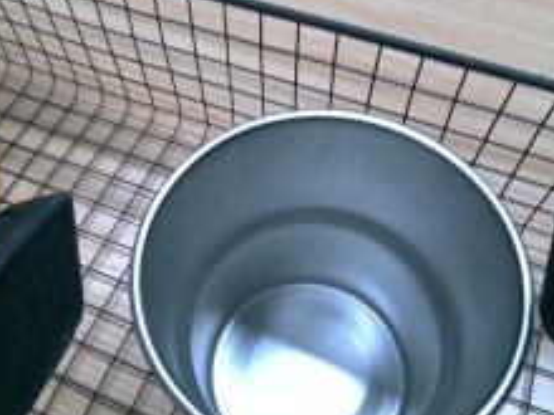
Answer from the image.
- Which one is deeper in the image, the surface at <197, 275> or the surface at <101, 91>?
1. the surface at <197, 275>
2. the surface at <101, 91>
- 2.
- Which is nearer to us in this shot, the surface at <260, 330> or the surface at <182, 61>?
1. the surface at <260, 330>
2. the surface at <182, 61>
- 1.
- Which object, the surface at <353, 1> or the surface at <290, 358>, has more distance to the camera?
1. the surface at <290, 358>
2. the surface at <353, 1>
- 2.
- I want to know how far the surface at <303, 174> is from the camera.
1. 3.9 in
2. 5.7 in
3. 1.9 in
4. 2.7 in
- 2.
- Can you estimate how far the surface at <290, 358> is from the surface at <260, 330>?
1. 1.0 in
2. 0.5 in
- 2.
